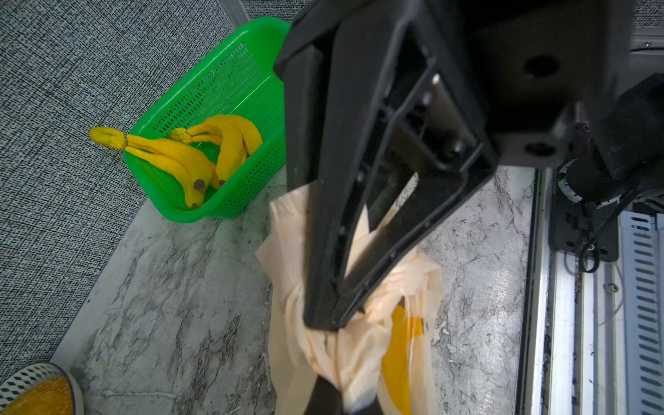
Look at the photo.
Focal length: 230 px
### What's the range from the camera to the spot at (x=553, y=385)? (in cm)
That's 26.9 centimeters.

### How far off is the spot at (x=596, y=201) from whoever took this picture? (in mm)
Its depth is about 301 millimeters.

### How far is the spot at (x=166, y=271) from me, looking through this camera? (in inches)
Its depth is about 16.2 inches.

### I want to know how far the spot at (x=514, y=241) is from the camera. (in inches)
It's roughly 12.9 inches from the lens.

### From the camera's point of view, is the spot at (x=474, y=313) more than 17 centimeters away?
Yes

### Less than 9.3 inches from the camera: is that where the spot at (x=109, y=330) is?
No

